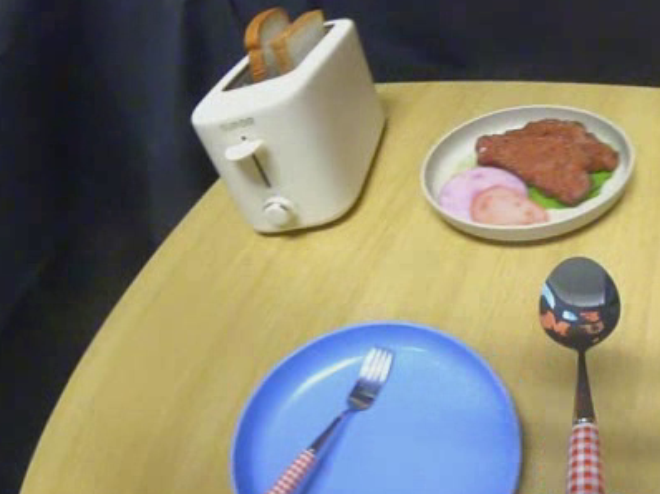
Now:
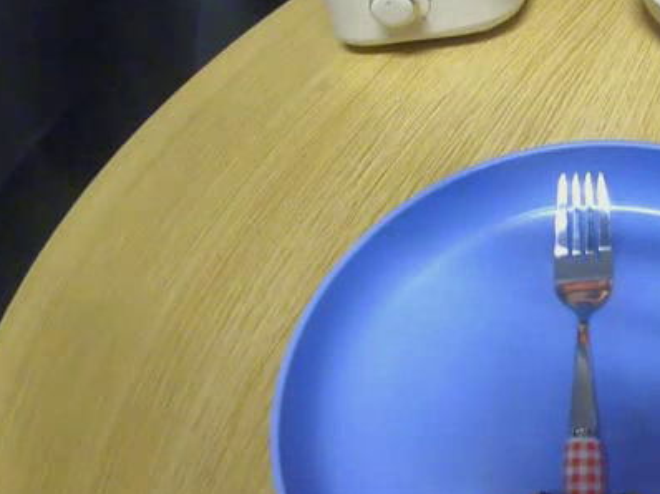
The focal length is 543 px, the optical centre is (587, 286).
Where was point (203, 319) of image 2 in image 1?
[195, 406]
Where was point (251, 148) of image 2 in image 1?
[207, 305]
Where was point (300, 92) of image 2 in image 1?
[232, 265]
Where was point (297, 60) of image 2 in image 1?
[227, 240]
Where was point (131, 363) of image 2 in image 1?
[155, 433]
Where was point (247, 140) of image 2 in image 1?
[205, 299]
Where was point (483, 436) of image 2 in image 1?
[327, 450]
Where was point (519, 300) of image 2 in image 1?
[342, 386]
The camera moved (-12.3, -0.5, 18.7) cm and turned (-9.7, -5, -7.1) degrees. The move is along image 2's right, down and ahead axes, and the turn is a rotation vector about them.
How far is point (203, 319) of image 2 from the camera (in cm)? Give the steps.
Match in image 1: (195, 406)
Lens distortion: too large to triangulate
Depth by eye ≈ 19.8 cm
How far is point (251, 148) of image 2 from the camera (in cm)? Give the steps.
Match in image 1: (207, 305)
Lens distortion: too large to triangulate
Depth by eye ≈ 25.3 cm
